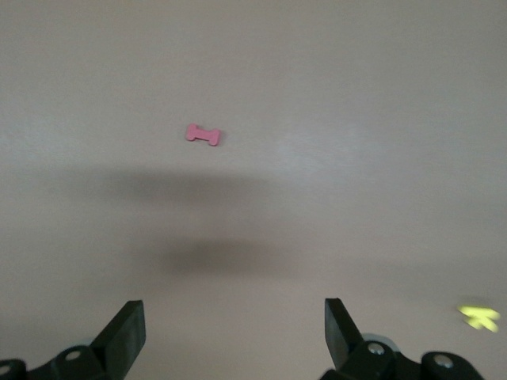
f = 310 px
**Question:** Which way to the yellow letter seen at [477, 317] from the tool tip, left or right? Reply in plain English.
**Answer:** In this image, the yellow letter seen at [477, 317] sits on the gripper's right.

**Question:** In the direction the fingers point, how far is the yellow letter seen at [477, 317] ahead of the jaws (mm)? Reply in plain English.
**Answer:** The forward distance from the fingertips along the approach axis to the yellow letter seen at [477, 317] is 124 millimetres.

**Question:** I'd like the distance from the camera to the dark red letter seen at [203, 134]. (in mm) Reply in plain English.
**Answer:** Seen from the camera, the dark red letter seen at [203, 134] lies at a depth of 290 millimetres.

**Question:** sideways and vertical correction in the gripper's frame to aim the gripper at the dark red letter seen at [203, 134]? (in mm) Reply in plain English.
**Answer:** The alignment correction needed for the dark red letter seen at [203, 134] in the gripper's frame is 36 millimetres to the left and 98 millimetres up.

